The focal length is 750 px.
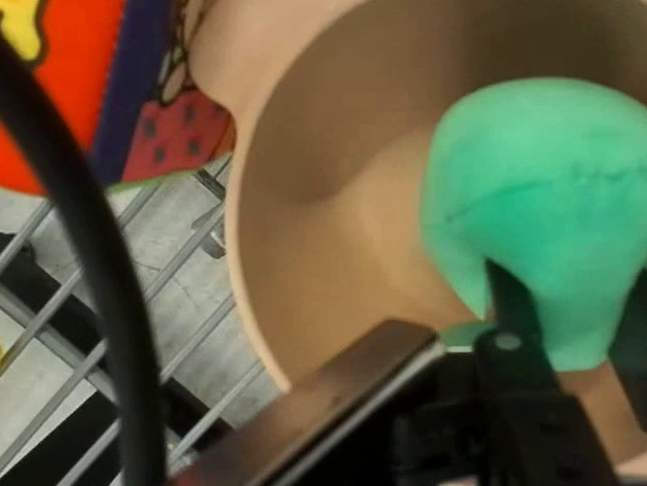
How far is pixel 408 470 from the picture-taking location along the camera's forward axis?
108 mm

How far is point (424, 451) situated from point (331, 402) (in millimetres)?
15

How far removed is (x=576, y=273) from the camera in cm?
14.0

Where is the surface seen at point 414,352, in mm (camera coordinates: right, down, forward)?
(14, 17, 117)

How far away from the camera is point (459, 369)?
0.390ft

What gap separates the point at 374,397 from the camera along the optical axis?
10.9cm

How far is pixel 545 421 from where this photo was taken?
0.319 feet

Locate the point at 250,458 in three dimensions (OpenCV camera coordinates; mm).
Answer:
(-9, 27, 99)

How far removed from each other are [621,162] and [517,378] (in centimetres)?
5.1

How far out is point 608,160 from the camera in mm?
138

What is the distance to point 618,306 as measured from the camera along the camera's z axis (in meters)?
0.138

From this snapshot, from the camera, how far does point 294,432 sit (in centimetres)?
10.2

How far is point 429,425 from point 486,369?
0.56 inches

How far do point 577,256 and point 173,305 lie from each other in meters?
0.934

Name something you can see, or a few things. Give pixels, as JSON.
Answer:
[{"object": "black cable", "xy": [93, 253]}, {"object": "salmon-pink bowl", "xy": [343, 202]}]
